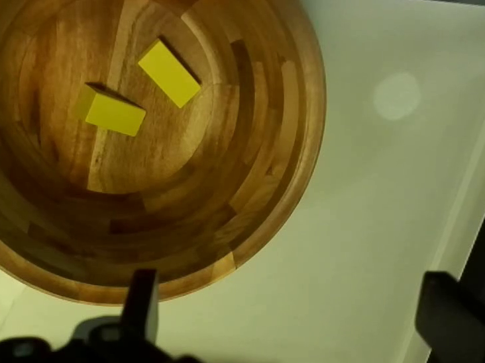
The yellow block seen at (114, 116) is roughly 3 cm across.
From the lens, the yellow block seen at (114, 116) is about 46 cm away.
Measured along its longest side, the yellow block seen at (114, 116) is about 6 cm.
